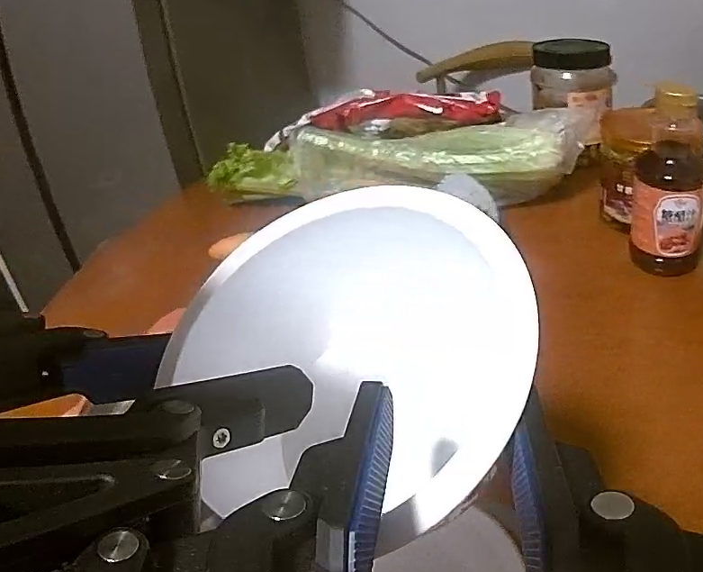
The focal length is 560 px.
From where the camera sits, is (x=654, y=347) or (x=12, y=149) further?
(x=12, y=149)

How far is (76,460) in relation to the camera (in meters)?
0.09

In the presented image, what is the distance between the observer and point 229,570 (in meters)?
0.07

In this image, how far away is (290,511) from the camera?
82 millimetres

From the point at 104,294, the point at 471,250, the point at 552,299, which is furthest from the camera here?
the point at 104,294

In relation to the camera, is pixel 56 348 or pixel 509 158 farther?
pixel 509 158

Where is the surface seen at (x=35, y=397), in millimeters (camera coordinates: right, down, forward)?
(-94, 33, 142)

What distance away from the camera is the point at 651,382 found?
31.7 cm

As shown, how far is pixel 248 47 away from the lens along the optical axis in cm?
124.3

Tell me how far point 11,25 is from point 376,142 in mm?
1037

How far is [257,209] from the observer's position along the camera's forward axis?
647mm

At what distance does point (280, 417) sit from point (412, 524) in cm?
5.7

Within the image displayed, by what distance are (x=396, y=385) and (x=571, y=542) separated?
99 millimetres

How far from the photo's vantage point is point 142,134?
3.370ft

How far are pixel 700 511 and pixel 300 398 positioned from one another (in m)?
0.23

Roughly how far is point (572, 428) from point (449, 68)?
3.899 feet

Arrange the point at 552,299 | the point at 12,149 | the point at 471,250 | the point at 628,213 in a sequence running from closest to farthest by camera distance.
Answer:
the point at 471,250 < the point at 552,299 < the point at 628,213 < the point at 12,149

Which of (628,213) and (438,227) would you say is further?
(628,213)

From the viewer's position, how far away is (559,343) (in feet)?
1.21

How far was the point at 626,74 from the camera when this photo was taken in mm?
1252

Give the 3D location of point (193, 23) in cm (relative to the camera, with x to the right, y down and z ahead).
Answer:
(-34.9, -53.0, 103.5)

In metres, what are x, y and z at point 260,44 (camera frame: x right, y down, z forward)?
(-0.245, -0.593, 1.290)

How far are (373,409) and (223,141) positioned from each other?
117.4 centimetres
